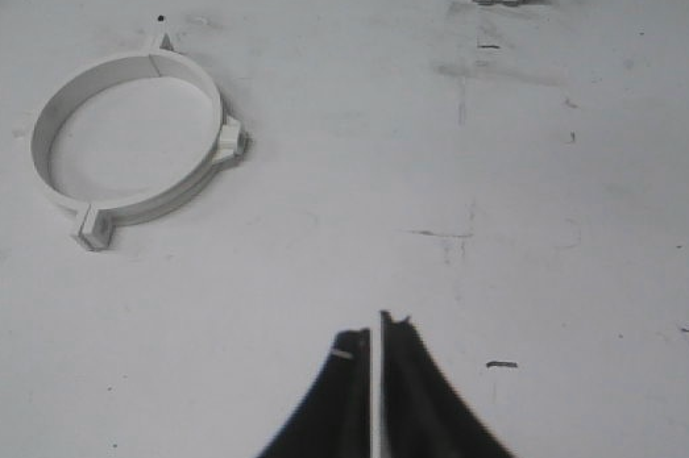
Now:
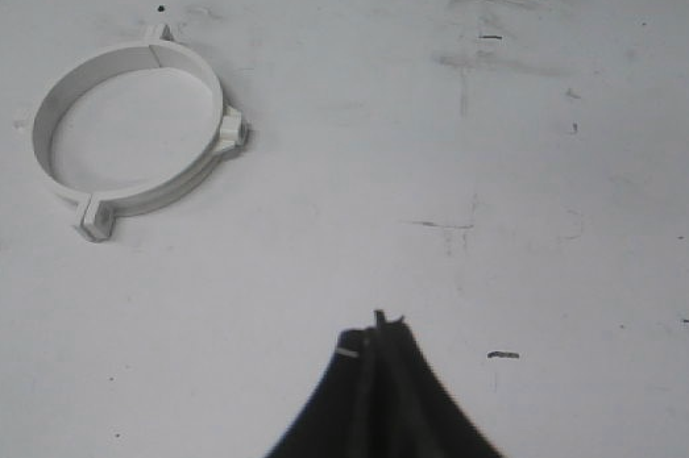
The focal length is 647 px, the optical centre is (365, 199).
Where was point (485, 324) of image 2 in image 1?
[483, 333]
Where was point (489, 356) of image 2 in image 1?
[487, 365]
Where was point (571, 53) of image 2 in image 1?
[568, 62]
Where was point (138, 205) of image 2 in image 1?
[137, 215]
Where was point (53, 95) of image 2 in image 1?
[52, 104]
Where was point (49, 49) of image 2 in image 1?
[49, 58]
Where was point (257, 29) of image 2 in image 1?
[256, 39]
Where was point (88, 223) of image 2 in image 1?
[87, 232]
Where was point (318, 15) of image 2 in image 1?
[317, 24]
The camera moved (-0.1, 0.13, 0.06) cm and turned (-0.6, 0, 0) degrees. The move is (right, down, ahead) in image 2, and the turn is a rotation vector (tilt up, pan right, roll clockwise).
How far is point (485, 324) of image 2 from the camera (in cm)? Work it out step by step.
In image 1: (483, 333)
Lens distortion: small
Without the rotation = (483, 333) rotated by (0.6, 0, 0) degrees = (483, 326)
Disparity in x = 483 - 485 = -2 px, too small to triangulate
Depth ≈ 33.6 cm
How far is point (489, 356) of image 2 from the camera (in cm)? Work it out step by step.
In image 1: (487, 365)
Lens distortion: small
Without the rotation = (487, 365) rotated by (0.6, 0, 0) degrees = (487, 358)
Disparity in x = 487 - 489 = -2 px, too small to triangulate
Depth ≈ 32.8 cm
